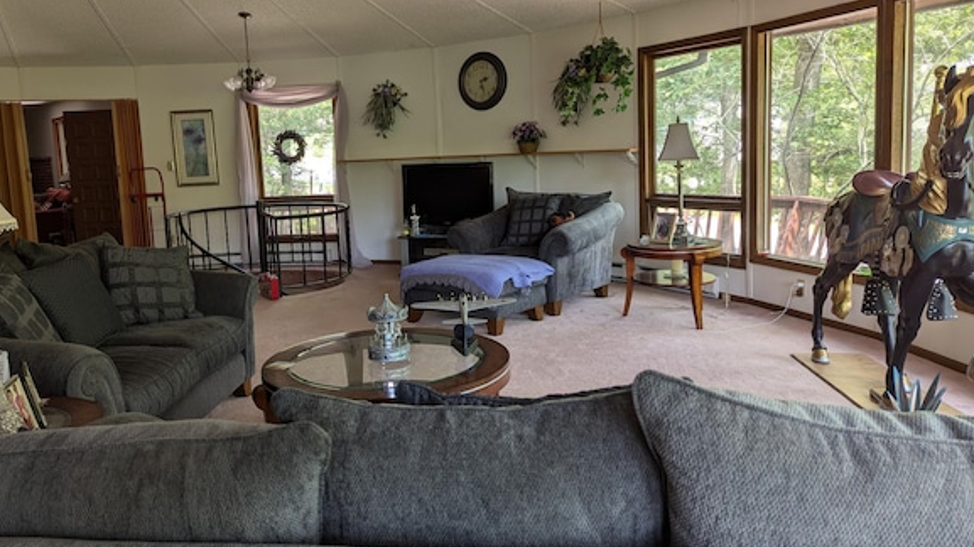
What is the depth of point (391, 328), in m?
2.79
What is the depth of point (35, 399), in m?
1.74
